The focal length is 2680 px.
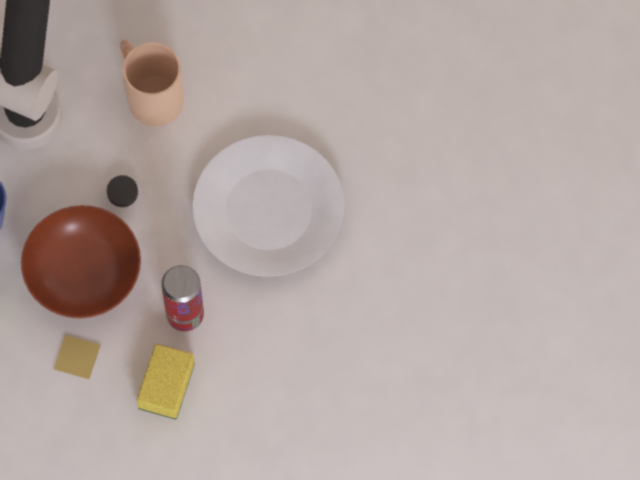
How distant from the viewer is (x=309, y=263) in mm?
3733

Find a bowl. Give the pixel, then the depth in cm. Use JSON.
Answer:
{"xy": [80, 261], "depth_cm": 375.0}

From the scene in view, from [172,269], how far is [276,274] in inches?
7.16

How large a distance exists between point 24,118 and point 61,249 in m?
0.191

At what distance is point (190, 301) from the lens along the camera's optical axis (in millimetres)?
3605

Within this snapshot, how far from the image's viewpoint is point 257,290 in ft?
12.273

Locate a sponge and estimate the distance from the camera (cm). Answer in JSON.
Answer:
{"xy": [165, 381], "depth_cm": 365.2}

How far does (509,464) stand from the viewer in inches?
143.91

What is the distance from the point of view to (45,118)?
3791mm

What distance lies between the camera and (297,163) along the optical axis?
3.795 m

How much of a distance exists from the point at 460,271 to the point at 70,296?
21.47 inches

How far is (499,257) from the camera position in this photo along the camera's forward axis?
147.99 inches

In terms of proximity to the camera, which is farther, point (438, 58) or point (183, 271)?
point (438, 58)

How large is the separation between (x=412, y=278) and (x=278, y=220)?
0.676 feet

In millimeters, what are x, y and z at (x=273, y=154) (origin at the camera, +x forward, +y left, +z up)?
(3799, 66, 121)

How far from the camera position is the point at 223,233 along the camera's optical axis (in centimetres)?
376.0

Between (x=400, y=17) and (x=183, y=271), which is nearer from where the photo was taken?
(x=183, y=271)

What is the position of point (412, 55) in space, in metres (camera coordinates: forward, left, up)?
(3.866, -0.133, 0.266)
